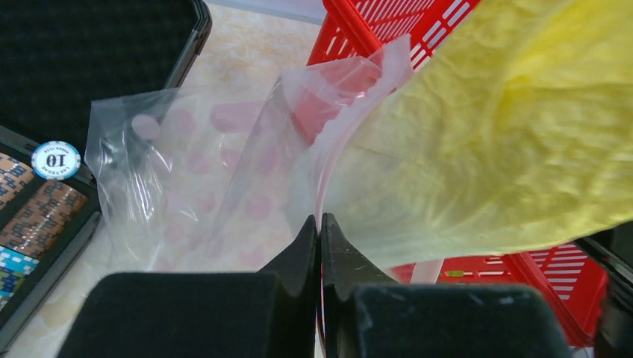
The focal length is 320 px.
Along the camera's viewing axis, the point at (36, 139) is 12.8 inches out.
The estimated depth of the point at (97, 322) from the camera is 1.2 inches.
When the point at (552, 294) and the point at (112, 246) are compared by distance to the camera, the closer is the point at (552, 294).
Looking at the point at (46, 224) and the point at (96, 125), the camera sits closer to the point at (46, 224).
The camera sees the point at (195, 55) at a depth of 13.5 inches.
